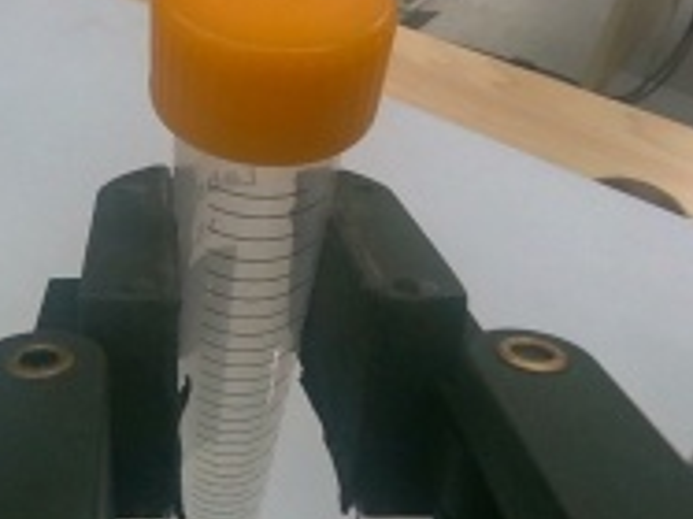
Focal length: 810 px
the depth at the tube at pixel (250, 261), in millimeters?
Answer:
79 mm
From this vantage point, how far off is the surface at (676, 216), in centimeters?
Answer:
38.4 cm
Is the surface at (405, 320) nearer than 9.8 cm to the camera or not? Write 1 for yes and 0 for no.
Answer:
1
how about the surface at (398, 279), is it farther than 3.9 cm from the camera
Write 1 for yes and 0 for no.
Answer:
1
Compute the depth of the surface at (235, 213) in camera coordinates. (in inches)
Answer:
2.9 in
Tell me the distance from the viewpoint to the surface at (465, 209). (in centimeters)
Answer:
37.1 cm
